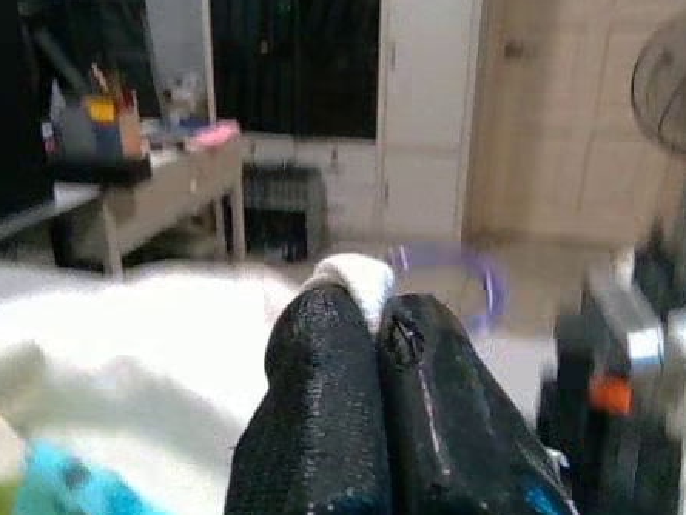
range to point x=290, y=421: 6 centimeters
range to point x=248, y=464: 6 centimeters
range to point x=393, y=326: 8 centimeters
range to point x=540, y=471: 6 centimeters
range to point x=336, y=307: 8 centimeters
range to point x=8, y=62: 85 centimeters
